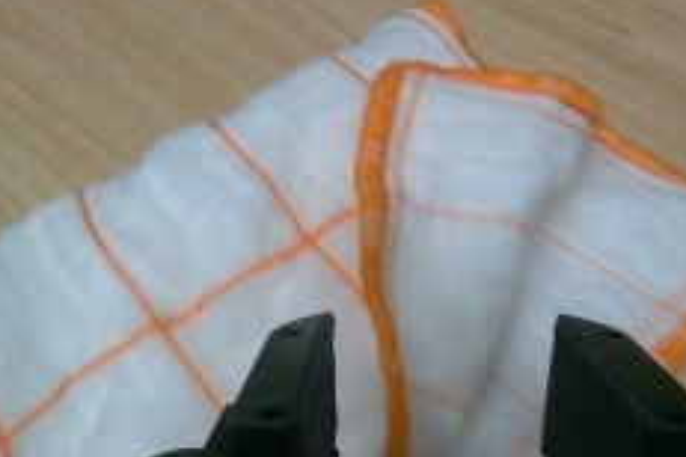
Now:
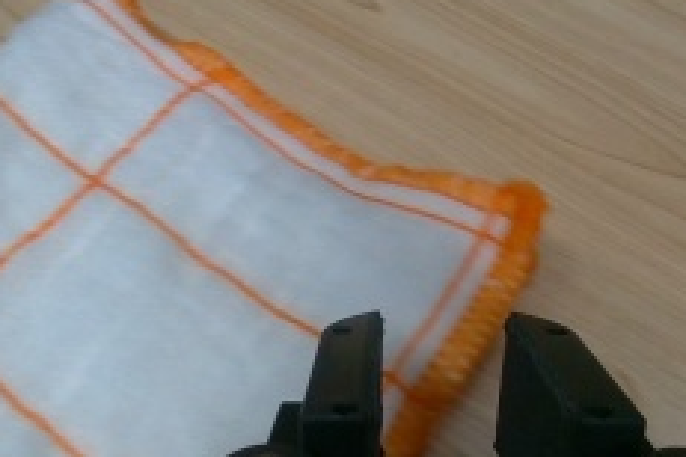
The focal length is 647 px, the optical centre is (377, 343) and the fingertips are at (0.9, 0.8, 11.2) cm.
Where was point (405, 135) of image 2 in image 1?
[660, 126]
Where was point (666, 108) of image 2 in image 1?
out of view
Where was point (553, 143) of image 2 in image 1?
out of view
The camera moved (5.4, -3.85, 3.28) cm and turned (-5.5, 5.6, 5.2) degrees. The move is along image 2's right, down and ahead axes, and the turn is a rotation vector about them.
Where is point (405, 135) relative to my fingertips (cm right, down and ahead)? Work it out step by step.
Same point in image 1: (660, 126)
Lens distortion: small
With the camera's turn undone = (660, 126) rotated by (5.5, -5.6, -5.2) degrees = (574, 41)
Shift in x = 574 - 405 = 169 px
Pixels from centre = 574 - 377 = 197 px
Depth = (focal length × move right - pixels from centre × move ahead) / shift = (647 × 5.4 - 197 × 3.28) / 169 = (3493.8 - 646.16) / 169 = 2847.64 / 169 = 16.8 cm
Right of the camera = (x - centre x) × depth / focal length = (405 - 377) × 16.8 / 647 = 0.7 cm
Down from the camera = (y - centre y) × depth / focal length = (135 - 343) × 16.8 / 647 = -5.4 cm
From the fingertips = (right, down, depth) - fingertips = (0.7, -5.4, 16.8) - (0.9, 0.8, 11.2) = (-0.2, -6.2, 5.6) cm
Between the fingers? no
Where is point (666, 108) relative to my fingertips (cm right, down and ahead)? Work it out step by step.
Same point in image 1: out of view, so can't triangulate
Estimated depth ≈ 16.9 cm
Right of the camera = (x - centre x) × depth / focal length = (666 - 377) × 16.9 / 647 = 7.5 cm
Down from the camera = (y - centre y) × depth / focal length = (108 - 343) × 16.9 / 647 = -6.1 cm
From the fingertips = (right, down, depth) - fingertips = (7.5, -6.1, 16.9) - (0.9, 0.8, 11.2) = (6.6, -6.9, 5.7) cm
Between the fingers? no
